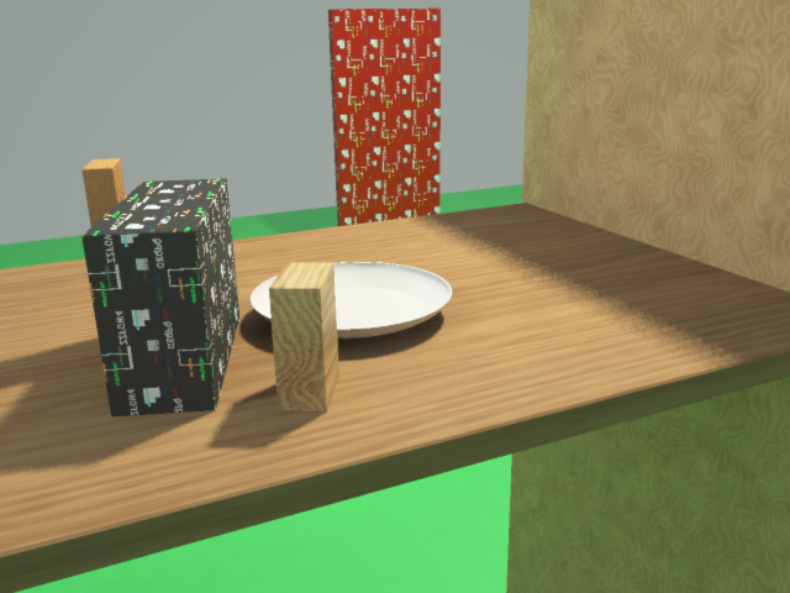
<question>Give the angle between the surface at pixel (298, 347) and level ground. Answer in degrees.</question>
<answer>90°.</answer>
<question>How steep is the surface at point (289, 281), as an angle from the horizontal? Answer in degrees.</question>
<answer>0°.</answer>
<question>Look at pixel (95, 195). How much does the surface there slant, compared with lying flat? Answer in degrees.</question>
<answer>90°.</answer>
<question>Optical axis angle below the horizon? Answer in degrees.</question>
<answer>20°.</answer>
